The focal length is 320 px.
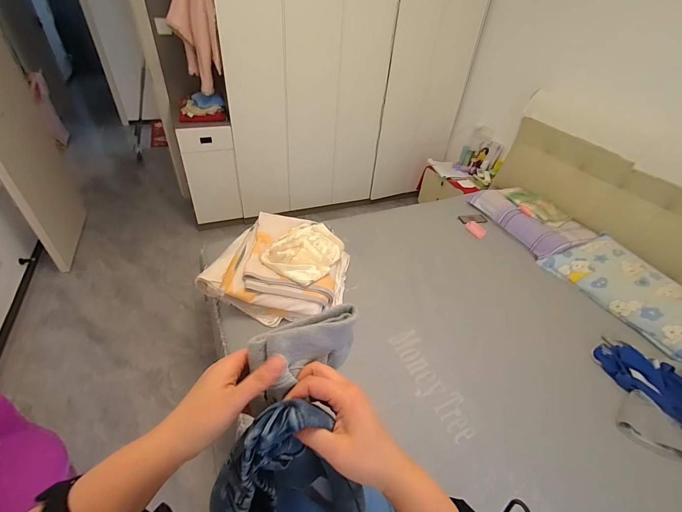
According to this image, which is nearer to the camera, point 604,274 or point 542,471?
point 542,471

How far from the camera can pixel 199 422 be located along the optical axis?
0.954ft

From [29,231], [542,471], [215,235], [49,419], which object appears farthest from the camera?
[215,235]

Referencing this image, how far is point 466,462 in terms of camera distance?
88.3 centimetres

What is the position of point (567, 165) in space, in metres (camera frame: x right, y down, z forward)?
(1.256, -0.504, 1.780)

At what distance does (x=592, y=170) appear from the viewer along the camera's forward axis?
1648 millimetres

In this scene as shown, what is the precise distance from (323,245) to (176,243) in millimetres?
1423

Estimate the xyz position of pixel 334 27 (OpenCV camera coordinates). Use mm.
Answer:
(-40, -1362, 1913)

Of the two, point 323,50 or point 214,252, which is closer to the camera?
point 214,252

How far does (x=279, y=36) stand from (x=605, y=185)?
1928 mm

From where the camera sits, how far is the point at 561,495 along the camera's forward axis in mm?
827

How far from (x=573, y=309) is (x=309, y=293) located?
1.106m

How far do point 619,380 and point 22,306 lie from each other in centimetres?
264.2

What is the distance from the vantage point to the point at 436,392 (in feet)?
3.336

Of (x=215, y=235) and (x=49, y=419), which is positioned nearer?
(x=49, y=419)

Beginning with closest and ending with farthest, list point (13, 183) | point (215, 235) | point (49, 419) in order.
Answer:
point (49, 419) → point (13, 183) → point (215, 235)

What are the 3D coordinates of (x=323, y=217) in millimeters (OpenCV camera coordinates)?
(-140, -305, 2563)

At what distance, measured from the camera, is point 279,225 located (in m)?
1.410

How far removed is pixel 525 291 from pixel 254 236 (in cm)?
120.3

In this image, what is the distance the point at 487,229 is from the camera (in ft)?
5.629

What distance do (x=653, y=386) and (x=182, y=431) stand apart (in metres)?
1.447

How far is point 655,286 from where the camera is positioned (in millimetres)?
1344

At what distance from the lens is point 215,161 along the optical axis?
211.0cm
